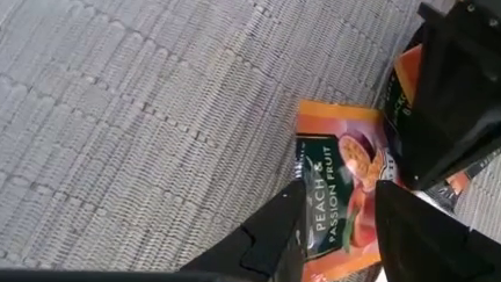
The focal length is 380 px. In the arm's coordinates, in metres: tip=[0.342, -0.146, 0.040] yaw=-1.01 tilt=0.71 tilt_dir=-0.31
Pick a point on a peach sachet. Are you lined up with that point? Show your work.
Peach sachet: at (340, 180)
Going straight down, the gripper lands at: (265, 189)
Error right in the image ≈ 0.029 m
Error up in the image ≈ 0.003 m
Image right, in the arm's axes = (cos(yaw), sin(yaw)) = (cos(-1.01), sin(-1.01)) = (0.532, -0.847)
Image up, in the arm's axes = (-sin(yaw), cos(yaw)) = (0.847, 0.532)
Move = error right × image right + error up × image up = 0.029 × (0.532, -0.847) + 0.003 × (0.847, 0.532) = (0.018, -0.023) m
Goal = tip + move = (0.342, -0.146) + (0.018, -0.023) = (0.360, -0.169) m
Distance to move = √(0.018² + (-0.023)²) = 0.029 m
Lined up (within 0.02 m)? 0.029 ≥ 0.02, so no
